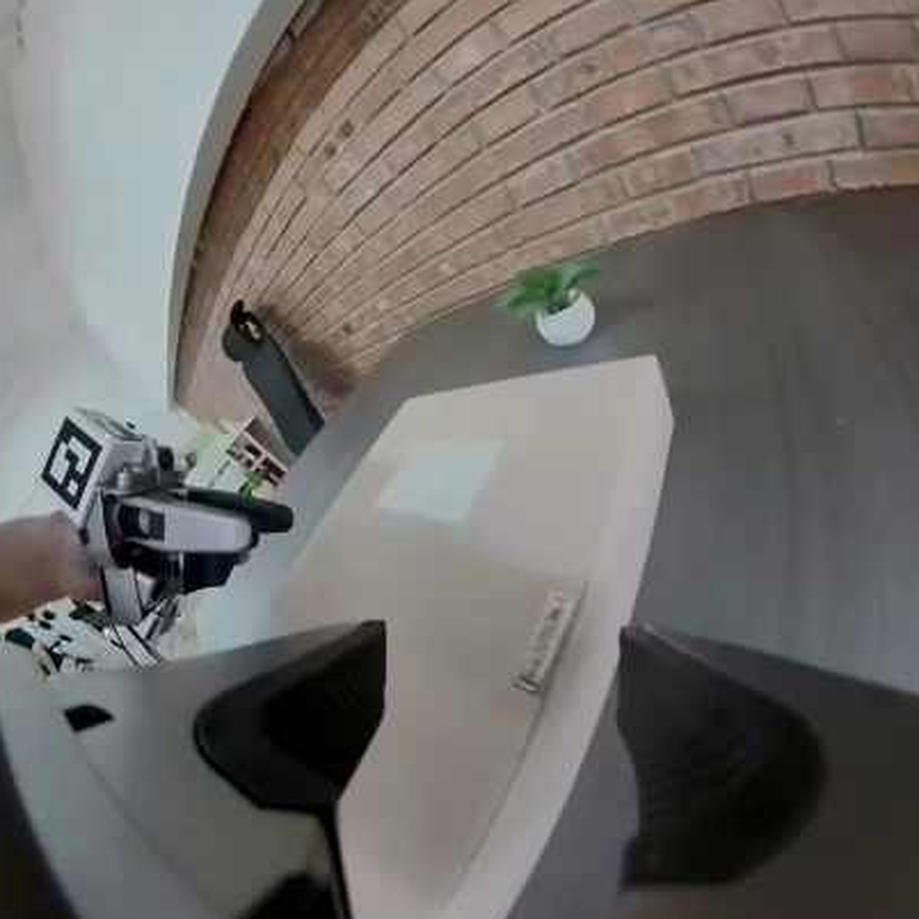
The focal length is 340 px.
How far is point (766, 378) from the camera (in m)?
0.200
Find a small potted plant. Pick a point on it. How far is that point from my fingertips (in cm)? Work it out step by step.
Where the fingertips would meet: pixel (475, 622), depth ≈ 10.7 cm
Small potted plant: pixel (547, 293), depth ≈ 31.7 cm
Ahead = object depth − fingertip depth = 31.7 − 10.7 = 21.0 cm
Right of the fingertips ≈ 5.7 cm
Down from the fingertips ≈ -21.7 cm
Straight-line distance = √(ahead² + right² + down²) = √(21.0² + 5.7² + (-21.7)²) = 30.7 cm
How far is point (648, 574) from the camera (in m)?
0.167
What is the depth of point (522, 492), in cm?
16.9
